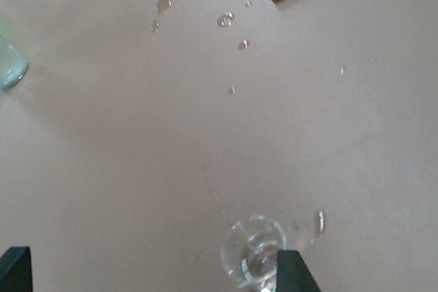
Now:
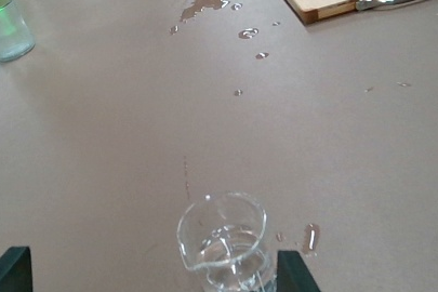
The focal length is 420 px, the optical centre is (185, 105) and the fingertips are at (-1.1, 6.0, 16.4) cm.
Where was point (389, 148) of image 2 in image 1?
[369, 128]
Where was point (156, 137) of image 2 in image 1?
[173, 149]
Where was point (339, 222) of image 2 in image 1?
[339, 206]
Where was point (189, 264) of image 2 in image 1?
[230, 264]
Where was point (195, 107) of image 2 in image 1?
[198, 111]
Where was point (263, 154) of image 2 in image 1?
[267, 150]
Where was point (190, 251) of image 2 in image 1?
[230, 254]
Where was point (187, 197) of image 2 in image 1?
[214, 202]
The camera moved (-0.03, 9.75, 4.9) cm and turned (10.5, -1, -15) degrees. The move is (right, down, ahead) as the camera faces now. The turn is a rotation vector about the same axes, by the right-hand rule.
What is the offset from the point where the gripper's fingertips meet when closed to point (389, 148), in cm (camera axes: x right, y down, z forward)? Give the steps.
In image 1: (369, 128)
Lens distortion: small
Without the rotation = (369, 128) rotated by (-10.5, 1, 15) degrees = (362, 257)
Shift in y = 257 − 148 = 109 px
Pixels from centre = 257 − 105 = 152 px
Depth = (focal length × move down − pixels from centre × move ahead) / shift = (420 × 9.75 − 152 × 4.9) / 109 = (4095 − 744.8) / 109 = 3350.2 / 109 = 30.7 cm
Right of the camera = (x − centre x) × depth / focal length = (389 − 185) × 30.7 / 420 = 14.9 cm
Down from the camera = (y − centre y) × depth / focal length = (148 − 105) × 30.7 / 420 = 3.1 cm
Offset = (right, down, depth) − fingertips = (14.9, 3.1, 30.7) − (-1.1, 6.0, 16.4) = (16.0, -2.9, 14.3) cm
If I closed now, would that point be between the fingertips? no
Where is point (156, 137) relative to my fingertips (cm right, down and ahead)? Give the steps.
In image 1: (173, 149)
Lens distortion: small
Without the rotation = (173, 149) rotated by (-10.5, 1, 15) degrees = (158, 224)
Shift in y = 224 − 137 = 87 px
Pixels from centre = 224 − 105 = 119 px
Depth = (focal length × move down − pixels from centre × move ahead) / shift = (420 × 9.75 − 119 × 4.9) / 87 = (4095 − 583.1) / 87 = 3511.9 / 87 = 40.4 cm
Right of the camera = (x − centre x) × depth / focal length = (156 − 185) × 40.4 / 420 = -2.8 cm
Down from the camera = (y − centre y) × depth / focal length = (137 − 105) × 40.4 / 420 = 3.1 cm
Offset = (right, down, depth) − fingertips = (-2.8, 3.1, 40.4) − (-1.1, 6.0, 16.4) = (-1.7, -2.9, 24.0) cm
If I closed now, would that point be between the fingertips? no
